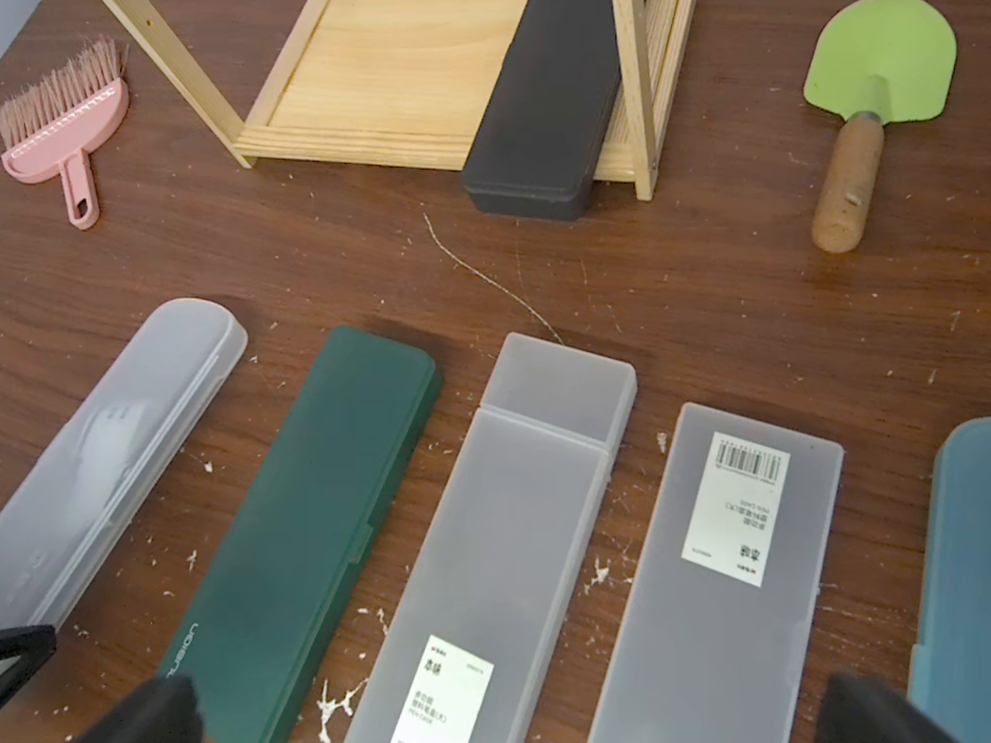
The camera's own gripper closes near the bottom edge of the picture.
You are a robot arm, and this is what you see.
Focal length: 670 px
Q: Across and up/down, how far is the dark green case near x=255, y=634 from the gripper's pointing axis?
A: left 11.4cm / down 18.5cm
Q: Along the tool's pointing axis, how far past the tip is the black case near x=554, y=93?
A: 35.8cm
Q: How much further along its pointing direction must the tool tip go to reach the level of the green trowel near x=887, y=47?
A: 36.1cm
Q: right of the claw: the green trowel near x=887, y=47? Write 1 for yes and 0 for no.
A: 1
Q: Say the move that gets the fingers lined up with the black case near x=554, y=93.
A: right 4.1cm / up 2.9cm
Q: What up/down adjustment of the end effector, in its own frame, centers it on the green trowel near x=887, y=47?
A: up 5.3cm
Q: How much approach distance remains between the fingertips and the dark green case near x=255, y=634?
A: 17.3cm
